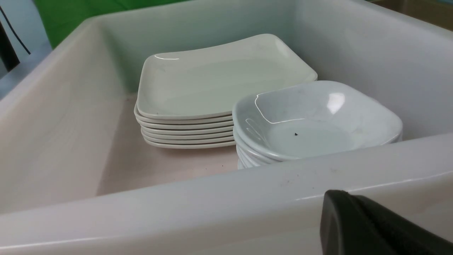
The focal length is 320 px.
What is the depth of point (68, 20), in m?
0.558
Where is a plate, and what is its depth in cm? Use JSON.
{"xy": [195, 80], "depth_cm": 50.6}
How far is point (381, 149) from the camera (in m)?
0.161
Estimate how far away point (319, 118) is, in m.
0.309
